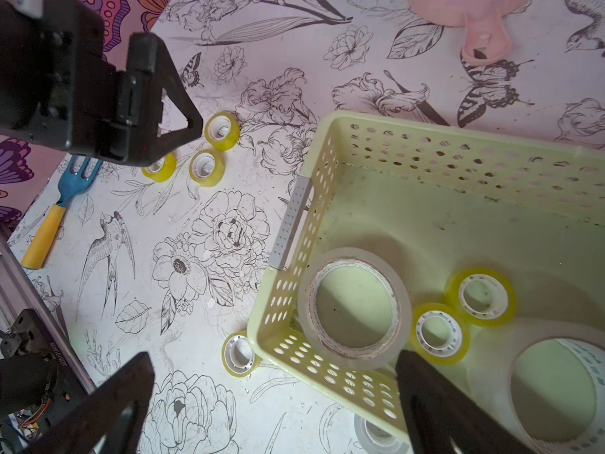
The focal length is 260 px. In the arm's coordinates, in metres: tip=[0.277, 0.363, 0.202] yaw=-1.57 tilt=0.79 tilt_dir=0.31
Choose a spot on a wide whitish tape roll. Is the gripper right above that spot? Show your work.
Wide whitish tape roll: at (356, 356)
Spot straight below the gripper: (328, 327)
Offset right in the picture ≈ 0.026 m
Offset up in the picture ≈ -0.017 m
Picture right, in the arm's axes = (cos(yaw), sin(yaw)) = (cos(-1.57), sin(-1.57)) = (0.001, -1.000)
Picture up, in the arm's axes = (-sin(yaw), cos(yaw)) = (1.000, 0.001)
Move = offset right * picture right + offset up * picture up = 0.026 * (0.001, -1.000) + (-0.017) * (1.000, 0.001) = (-0.017, -0.026) m
Target = tip + move = (0.277, 0.363) + (-0.017, -0.026) = (0.260, 0.337) m
Distance to move = sqrt((-0.017)^2 + (-0.026)^2) = 0.031 m
Lined up (within 0.02 m)? 0.031 >= 0.02, so no
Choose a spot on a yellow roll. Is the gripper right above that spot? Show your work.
Yellow roll: at (223, 126)
Spot straight below the gripper: (328, 327)
Offset right in the picture ≈ -0.140 m
Offset up in the picture ≈ 0.251 m
Picture right, in the arm's axes = (cos(yaw), sin(yaw)) = (cos(-1.57), sin(-1.57)) = (0.001, -1.000)
Picture up, in the arm's axes = (-sin(yaw), cos(yaw)) = (1.000, 0.001)
Move = offset right * picture right + offset up * picture up = -0.140 * (0.001, -1.000) + 0.251 * (1.000, 0.001) = (0.251, 0.140) m
Target = tip + move = (0.277, 0.363) + (0.251, 0.140) = (0.528, 0.503) m
Distance to move = sqrt(0.251^2 + 0.140^2) = 0.287 m
Lined up (within 0.02 m)? 0.287 >= 0.02, so no
